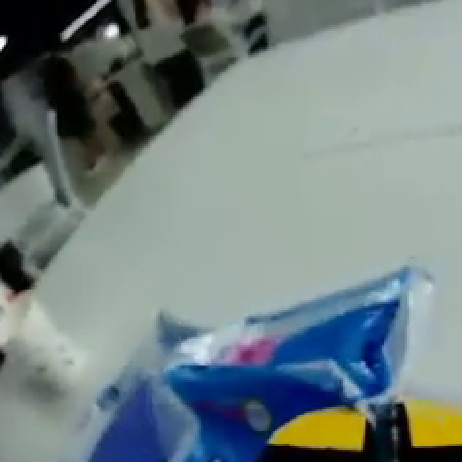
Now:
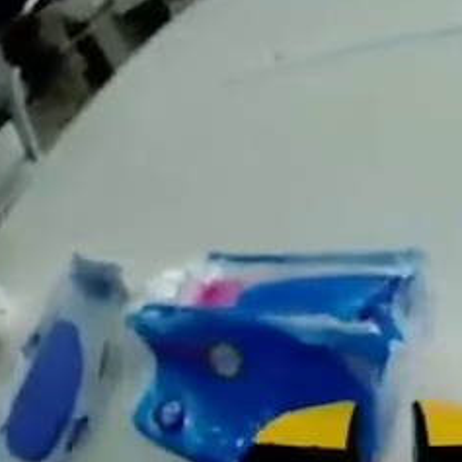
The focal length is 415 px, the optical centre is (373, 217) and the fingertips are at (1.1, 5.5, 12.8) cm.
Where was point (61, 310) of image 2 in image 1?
[146, 369]
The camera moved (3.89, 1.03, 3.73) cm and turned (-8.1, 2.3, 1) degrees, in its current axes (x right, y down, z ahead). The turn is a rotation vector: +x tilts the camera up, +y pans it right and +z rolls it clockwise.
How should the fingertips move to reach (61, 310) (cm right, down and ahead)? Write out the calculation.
Match in image 1: (146, 369)
Lens distortion: too large to triangulate
Estimated depth ~ 23.3 cm
Right of the camera ~ -22.7 cm
Down from the camera ~ 6.9 cm
Offset = (right, down, depth) - fingertips = (-22.7, 6.9, 23.3) - (1.1, 5.5, 12.8) = (-23.8, 1.4, 10.5) cm
Is that point where the fingertips would close? no
